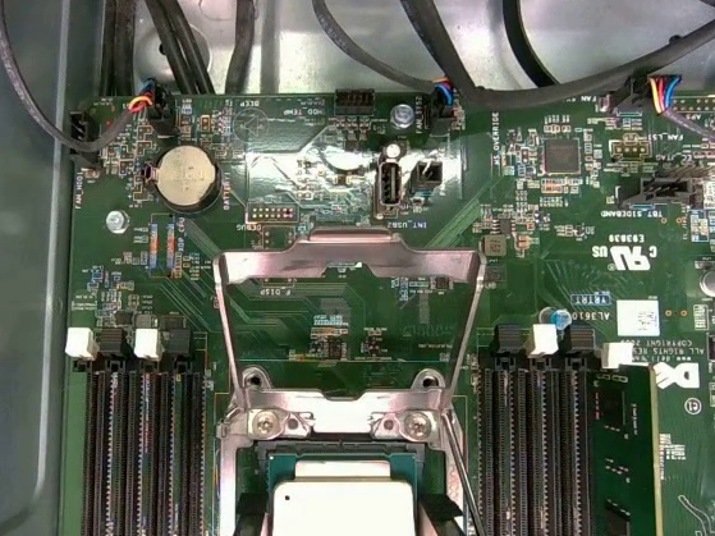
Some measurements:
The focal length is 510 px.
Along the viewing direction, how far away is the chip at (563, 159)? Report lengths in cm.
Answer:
16.4 cm
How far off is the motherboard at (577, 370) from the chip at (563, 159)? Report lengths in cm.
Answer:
6.8 cm
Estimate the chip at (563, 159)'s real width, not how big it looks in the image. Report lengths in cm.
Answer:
1.1 cm
